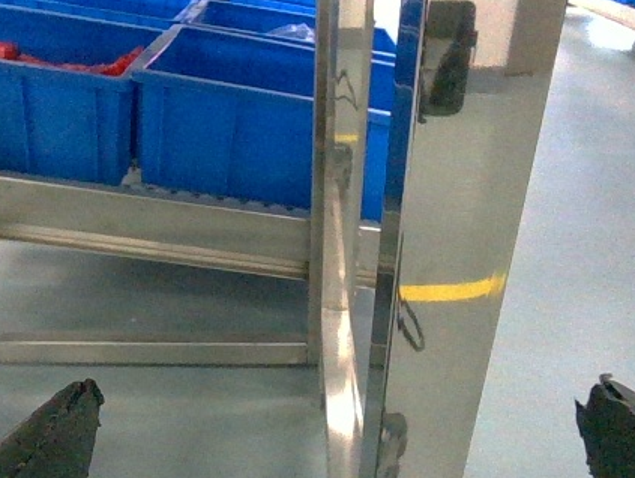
Tell me how far into the scene pixel x=329, y=89 sits, measured from the camera. Answer in mm. Leave out the unit.
720
What's the distance between pixel x=331, y=317 and pixel x=102, y=110, in mm? Leave out the unit.
430
How much distance separates the camera from pixel x=331, y=317, in mm? Leave out the unit.
797
Checking: how far is pixel x=607, y=417 from my camera right now, in mm? Leave out the unit.
93
Estimate the real-world distance between pixel x=56, y=181 and pixel x=329, y=89. Answer in mm. Leave out the unit.
426
What's the depth of pixel x=102, y=110 in this frame, in mm? Leave out the unit.
834
what depth is pixel x=328, y=90 at
Answer in mm. Leave out the unit.
725
Pixel x=165, y=8 is how far from pixel x=328, y=90, in mm? Leave out the unit.
935
